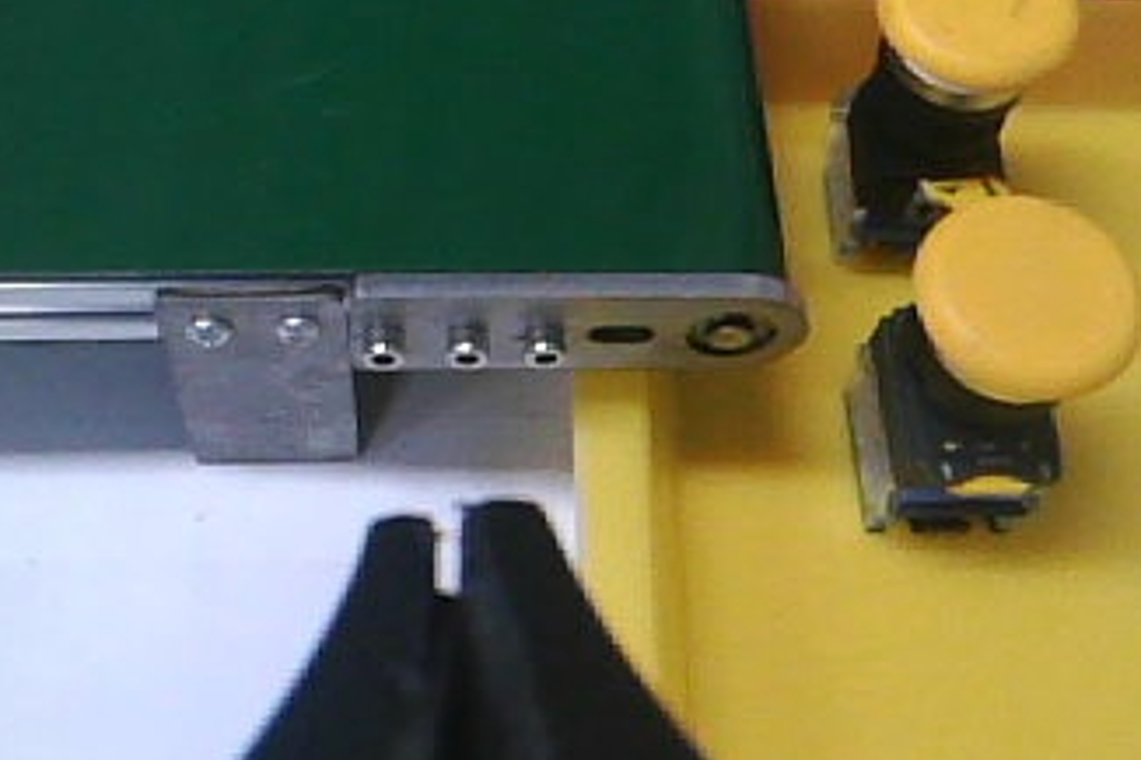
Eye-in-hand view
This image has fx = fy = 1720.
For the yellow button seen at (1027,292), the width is 36 mm.
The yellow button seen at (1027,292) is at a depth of 288 mm.
